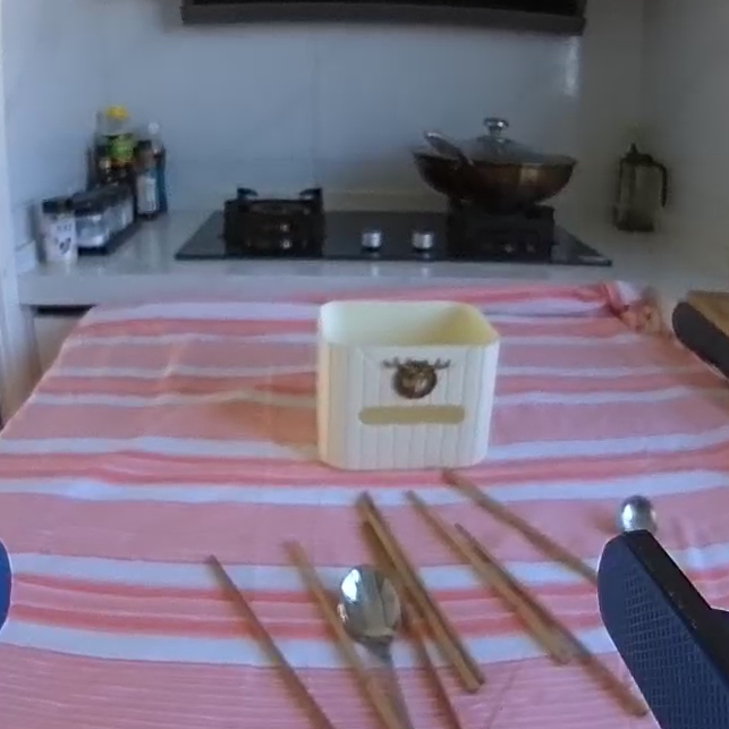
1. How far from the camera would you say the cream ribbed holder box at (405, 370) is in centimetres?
60.7
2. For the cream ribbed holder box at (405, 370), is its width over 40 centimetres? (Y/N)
N
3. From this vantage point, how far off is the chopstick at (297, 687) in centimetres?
39.4
